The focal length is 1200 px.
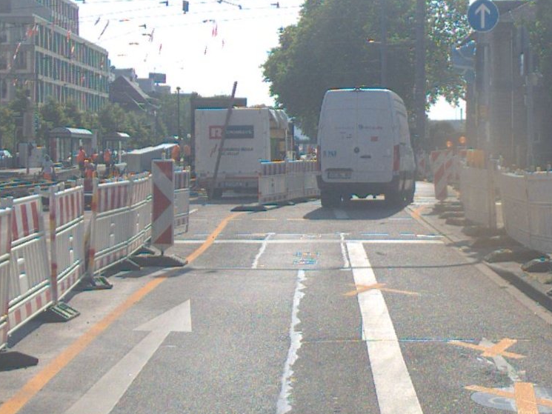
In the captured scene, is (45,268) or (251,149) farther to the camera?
(251,149)

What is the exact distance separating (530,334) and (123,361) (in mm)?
3340

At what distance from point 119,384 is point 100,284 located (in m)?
5.18

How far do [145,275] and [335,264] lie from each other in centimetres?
264

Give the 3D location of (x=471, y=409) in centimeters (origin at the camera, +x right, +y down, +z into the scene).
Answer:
(111, 109, 678)

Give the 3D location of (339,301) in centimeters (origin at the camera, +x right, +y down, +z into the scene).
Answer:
(61, 85, 1138)

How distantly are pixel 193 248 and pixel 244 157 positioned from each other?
53.1 feet

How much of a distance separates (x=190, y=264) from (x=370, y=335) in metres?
5.90

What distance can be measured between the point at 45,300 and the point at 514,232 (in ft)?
30.8

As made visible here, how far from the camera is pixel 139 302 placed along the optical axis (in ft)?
37.3

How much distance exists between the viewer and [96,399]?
7176 millimetres

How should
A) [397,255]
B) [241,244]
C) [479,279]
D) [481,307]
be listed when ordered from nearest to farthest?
[481,307]
[479,279]
[397,255]
[241,244]

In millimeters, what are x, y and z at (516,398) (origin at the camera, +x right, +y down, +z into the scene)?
(1450, 1095, 7188)

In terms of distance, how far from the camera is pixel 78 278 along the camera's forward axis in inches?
468

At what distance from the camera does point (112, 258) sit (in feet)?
45.0

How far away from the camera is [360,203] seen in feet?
94.1

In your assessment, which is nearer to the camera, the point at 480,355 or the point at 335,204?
the point at 480,355

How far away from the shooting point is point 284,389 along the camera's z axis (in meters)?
7.47

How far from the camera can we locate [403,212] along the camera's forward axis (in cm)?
2497

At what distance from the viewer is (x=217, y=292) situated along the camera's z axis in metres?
12.1

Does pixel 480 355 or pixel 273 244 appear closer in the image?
pixel 480 355

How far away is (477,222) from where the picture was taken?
859 inches

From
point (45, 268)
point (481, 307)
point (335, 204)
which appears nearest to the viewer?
point (45, 268)
